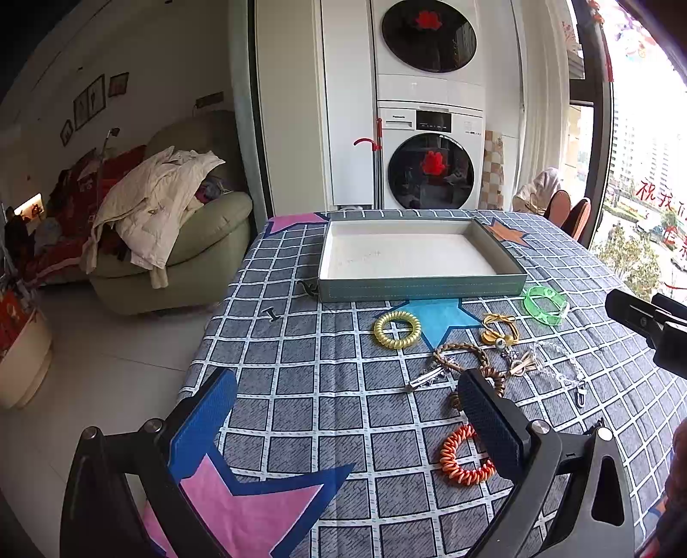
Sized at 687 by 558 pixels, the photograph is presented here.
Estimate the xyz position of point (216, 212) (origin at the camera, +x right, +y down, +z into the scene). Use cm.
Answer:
(-51.0, -31.8, 91.8)

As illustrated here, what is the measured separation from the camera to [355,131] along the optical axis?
3.962ft

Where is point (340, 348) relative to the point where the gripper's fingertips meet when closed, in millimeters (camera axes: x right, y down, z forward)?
(-6, 22, 143)

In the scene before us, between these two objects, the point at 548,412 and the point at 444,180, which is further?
the point at 444,180

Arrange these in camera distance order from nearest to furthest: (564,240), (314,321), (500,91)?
(314,321), (564,240), (500,91)

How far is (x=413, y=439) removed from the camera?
18.7 centimetres

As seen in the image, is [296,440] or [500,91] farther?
[500,91]

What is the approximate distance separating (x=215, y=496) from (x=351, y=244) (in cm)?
42.2

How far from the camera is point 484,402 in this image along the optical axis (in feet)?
0.265

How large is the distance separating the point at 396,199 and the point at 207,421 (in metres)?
1.461

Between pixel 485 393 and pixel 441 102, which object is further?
pixel 441 102

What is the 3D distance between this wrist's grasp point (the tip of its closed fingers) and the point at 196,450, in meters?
0.083

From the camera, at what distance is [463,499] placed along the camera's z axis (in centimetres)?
13.7

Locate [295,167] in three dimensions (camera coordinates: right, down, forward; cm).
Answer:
(-22.4, -55.4, 105.8)

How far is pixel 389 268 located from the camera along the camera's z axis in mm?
390

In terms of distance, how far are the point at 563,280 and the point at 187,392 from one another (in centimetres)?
56.7

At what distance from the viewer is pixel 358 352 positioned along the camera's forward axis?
269mm

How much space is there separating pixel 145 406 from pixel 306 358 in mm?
974

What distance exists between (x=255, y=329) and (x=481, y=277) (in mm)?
291

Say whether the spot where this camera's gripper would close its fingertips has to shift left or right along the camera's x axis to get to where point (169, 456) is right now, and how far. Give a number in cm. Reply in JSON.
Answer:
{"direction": "left", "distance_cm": 5.0}

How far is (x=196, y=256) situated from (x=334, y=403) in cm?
95.4

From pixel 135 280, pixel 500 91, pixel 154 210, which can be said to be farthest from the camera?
pixel 500 91

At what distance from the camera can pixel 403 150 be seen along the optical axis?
1.223 metres

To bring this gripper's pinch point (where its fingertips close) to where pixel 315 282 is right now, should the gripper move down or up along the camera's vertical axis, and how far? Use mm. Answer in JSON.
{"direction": "up", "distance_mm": 50}

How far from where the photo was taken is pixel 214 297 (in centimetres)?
105.1

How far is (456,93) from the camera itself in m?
0.996

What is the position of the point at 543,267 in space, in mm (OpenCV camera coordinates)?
(354, -47, 379)
